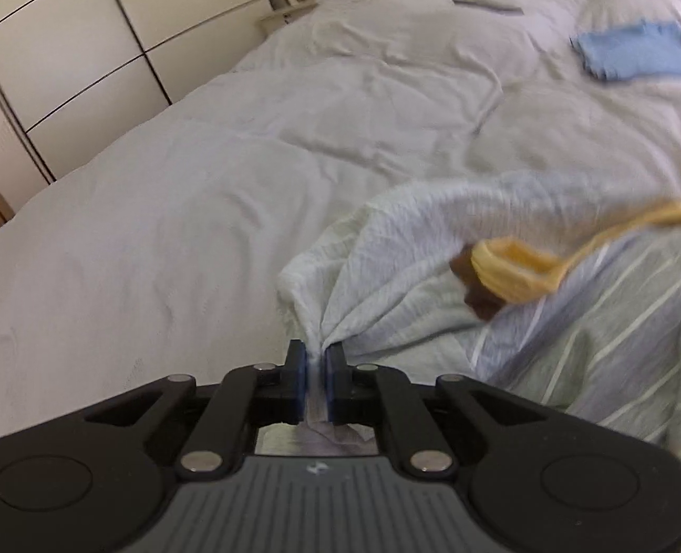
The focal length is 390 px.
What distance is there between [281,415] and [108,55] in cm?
242.4

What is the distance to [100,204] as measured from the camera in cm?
63.1

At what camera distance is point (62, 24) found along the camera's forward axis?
1.418 m

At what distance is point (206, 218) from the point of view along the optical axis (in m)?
0.457

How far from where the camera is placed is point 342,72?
707 millimetres

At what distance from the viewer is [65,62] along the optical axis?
1.535 meters

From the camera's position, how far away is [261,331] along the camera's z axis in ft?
0.967

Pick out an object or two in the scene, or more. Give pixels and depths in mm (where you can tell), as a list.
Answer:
- bed (156, 245): 450 mm
- folded blue garment (650, 53)
- pale blue striped shirt (603, 317)
- wardrobe (78, 29): 1493 mm

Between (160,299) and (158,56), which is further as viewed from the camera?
(158,56)

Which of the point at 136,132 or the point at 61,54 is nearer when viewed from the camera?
the point at 136,132

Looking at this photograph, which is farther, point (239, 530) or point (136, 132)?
point (136, 132)

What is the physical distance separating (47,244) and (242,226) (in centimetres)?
47.4

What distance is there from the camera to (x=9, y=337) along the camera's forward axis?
1.349 ft

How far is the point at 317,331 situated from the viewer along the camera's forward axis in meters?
0.149

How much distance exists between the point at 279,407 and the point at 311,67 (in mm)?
872

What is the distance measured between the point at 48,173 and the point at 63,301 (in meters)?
1.938

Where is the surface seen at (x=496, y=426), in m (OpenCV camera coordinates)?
(0.032, 0.031, 0.072)

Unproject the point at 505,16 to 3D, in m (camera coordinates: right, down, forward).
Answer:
(0.328, -0.499, 0.588)
